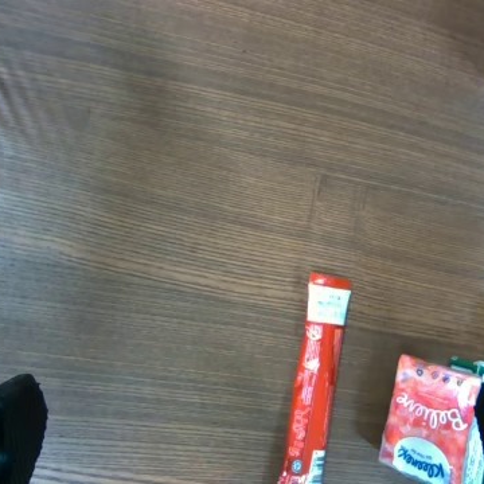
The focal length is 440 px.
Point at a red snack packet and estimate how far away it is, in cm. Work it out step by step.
Pixel: (330, 289)
Edge pixels: (295, 378), (335, 384)
Size in the image = √((335 - 295)² + (384 - 378)²) = 40 px
Physical size ≈ 2.8 cm
Distance = focal length · physical size / size in the image = 440 · 2.8 / 40 = 30.8 cm
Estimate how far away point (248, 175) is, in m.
0.308
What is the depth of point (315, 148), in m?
0.321
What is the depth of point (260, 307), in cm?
29.9
